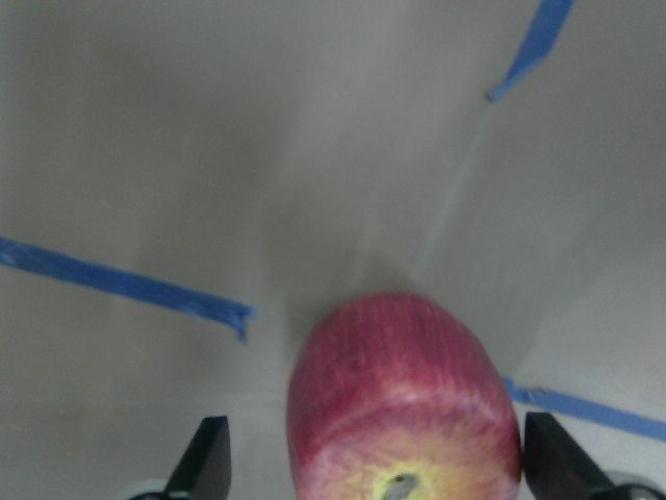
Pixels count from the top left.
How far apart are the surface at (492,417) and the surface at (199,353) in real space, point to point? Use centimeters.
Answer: ~12.5 centimeters.
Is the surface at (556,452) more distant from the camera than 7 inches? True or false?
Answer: False.
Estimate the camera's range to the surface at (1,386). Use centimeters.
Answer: ~21.3 centimeters.
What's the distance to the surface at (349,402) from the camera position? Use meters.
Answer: ~0.156 meters.
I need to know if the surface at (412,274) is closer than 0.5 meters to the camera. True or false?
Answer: True.
